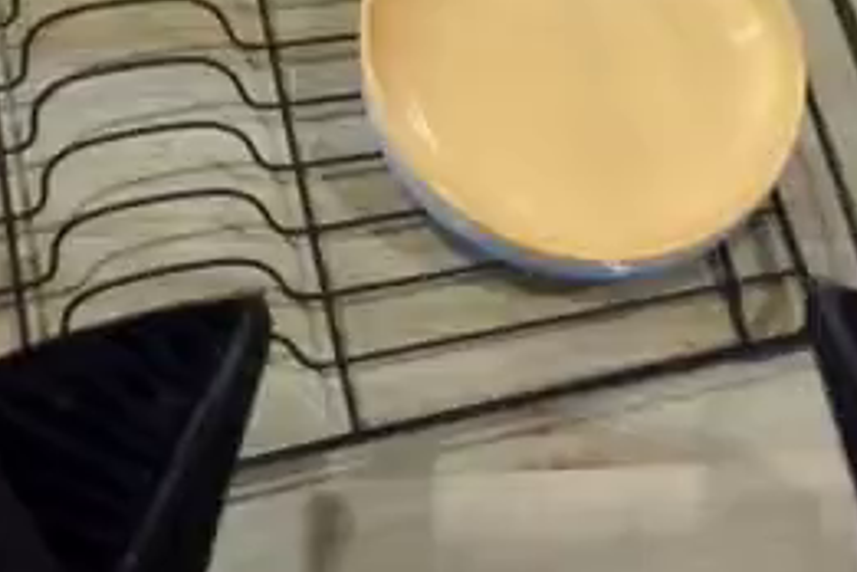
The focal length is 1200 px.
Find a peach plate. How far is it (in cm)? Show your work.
Position in the image: (582, 44)
Edge pixels: (362, 65), (802, 65)
Apparent size = 802 − 362 = 440 px
Actual size ≈ 17.4 cm
Distance = focal length × actual size ÷ apparent size = 1200 × 17.4 ÷ 440 = 47.5 cm
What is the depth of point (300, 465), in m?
0.45
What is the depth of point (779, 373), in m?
0.49
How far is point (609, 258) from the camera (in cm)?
43.2
